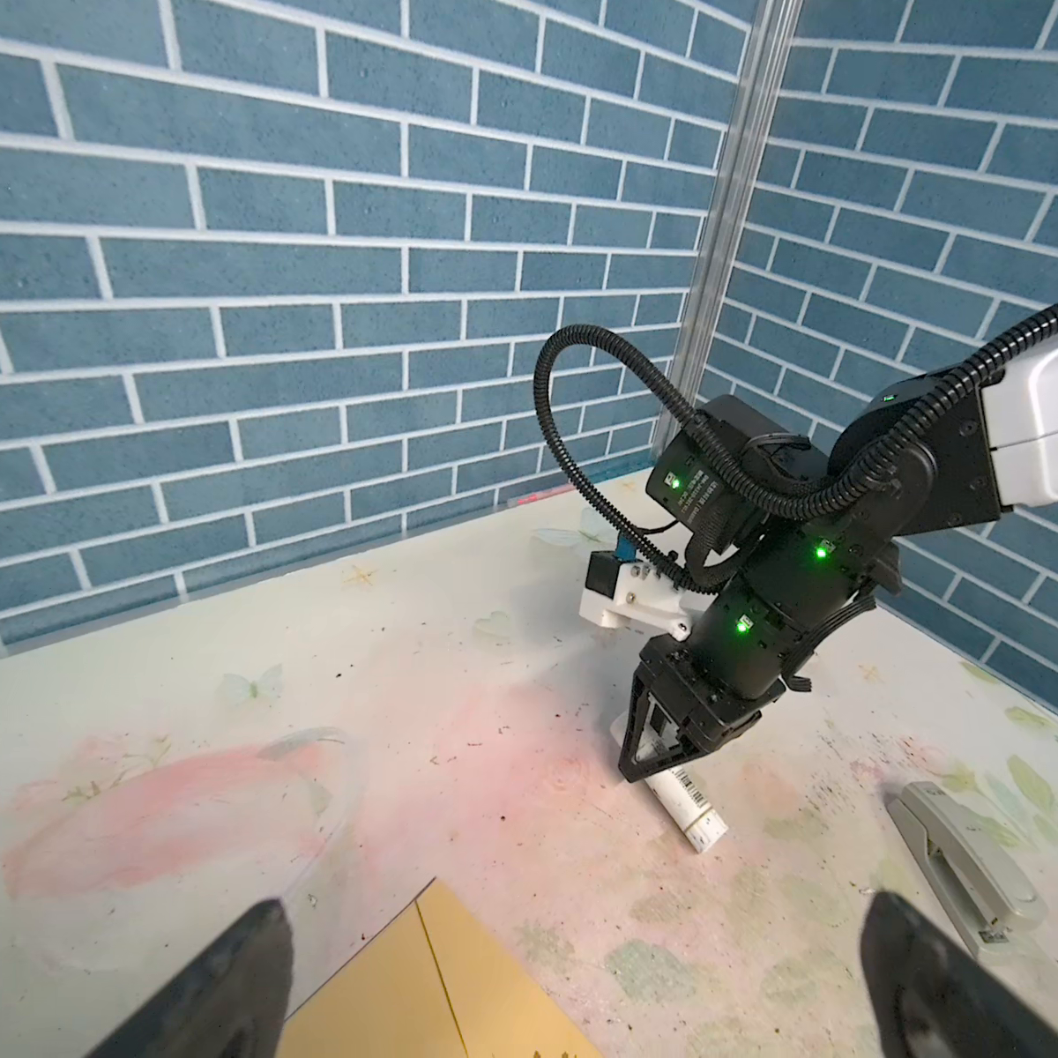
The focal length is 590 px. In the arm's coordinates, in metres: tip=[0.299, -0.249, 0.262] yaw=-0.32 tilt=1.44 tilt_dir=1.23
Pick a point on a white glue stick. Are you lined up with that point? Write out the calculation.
White glue stick: pixel (674, 787)
Where the gripper would land if lowered straight down: below the picture
Gap right in the picture ≈ 0.116 m
Gap up in the picture ≈ 0.215 m
Picture right, in the arm's axes = (cos(yaw), sin(yaw)) = (cos(-0.32), sin(-0.32)) = (0.949, -0.315)
Picture up, in the arm's axes = (-sin(yaw), cos(yaw)) = (0.315, 0.949)
Move = gap right × picture right + gap up × picture up = 0.116 × (0.949, -0.315) + 0.215 × (0.315, 0.949) = (0.178, 0.167) m
Target = tip + move = (0.299, -0.249) + (0.178, 0.167) = (0.477, -0.082) m
Distance to move = √(0.178² + 0.167²) = 0.244 m
Lined up (within 0.02 m)? 0.244 ≥ 0.02, so no
